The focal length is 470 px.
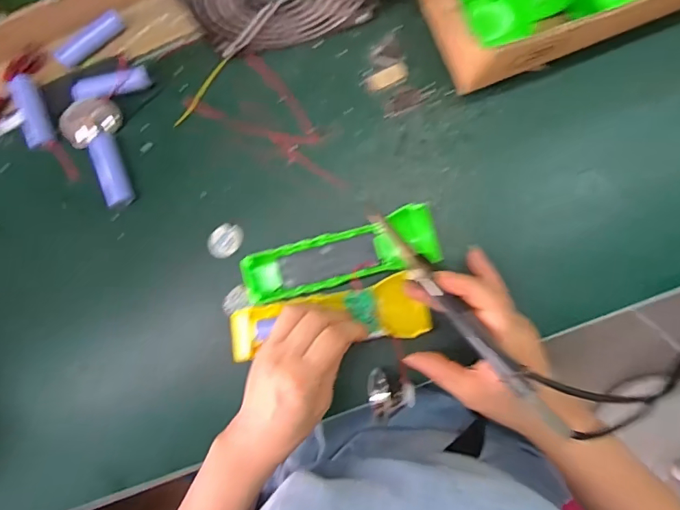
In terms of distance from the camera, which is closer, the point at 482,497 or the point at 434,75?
the point at 482,497

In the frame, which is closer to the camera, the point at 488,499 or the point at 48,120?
the point at 488,499

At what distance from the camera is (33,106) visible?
45.5 centimetres

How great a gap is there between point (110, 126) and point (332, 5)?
0.756 feet

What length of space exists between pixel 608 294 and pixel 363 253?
0.684ft

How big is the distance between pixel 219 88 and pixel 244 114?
0.117 ft

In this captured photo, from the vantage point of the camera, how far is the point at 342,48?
1.383 ft

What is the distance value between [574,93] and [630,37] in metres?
0.066

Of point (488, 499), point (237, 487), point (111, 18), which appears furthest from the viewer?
point (111, 18)

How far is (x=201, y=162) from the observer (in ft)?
1.430

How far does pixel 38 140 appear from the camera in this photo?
0.443 m

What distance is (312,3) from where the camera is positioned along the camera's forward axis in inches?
14.63

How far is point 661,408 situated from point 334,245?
3.206 feet

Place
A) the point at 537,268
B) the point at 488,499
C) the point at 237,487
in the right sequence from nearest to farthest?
the point at 488,499, the point at 237,487, the point at 537,268

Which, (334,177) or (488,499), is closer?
(488,499)

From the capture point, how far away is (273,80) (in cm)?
43.0

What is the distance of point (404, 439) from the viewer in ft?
1.419

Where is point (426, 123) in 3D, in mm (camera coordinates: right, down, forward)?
(77, -116, 409)

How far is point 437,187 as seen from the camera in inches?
15.87

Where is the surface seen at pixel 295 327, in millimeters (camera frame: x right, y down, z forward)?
(-32, 52, 334)

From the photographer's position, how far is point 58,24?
1.452ft

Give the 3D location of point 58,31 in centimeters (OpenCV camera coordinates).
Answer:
(-26.5, -21.1, 44.7)

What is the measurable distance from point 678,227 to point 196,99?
0.439 m
